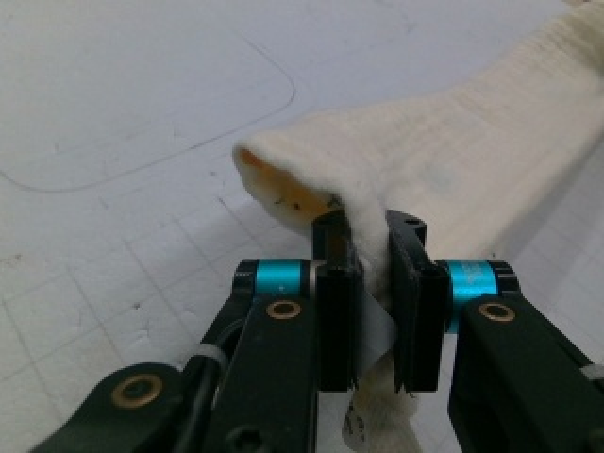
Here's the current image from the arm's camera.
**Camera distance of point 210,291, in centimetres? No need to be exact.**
Approximately 15 centimetres.

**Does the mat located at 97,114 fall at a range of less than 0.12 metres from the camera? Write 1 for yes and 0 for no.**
0

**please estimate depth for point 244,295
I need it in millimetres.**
I'd say 83 millimetres.

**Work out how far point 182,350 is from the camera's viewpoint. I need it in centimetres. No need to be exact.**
I'd estimate 13 centimetres.

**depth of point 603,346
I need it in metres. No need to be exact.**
It's roughly 0.15 metres from the lens.

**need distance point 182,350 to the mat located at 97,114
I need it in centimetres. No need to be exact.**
About 12 centimetres, straight-line.

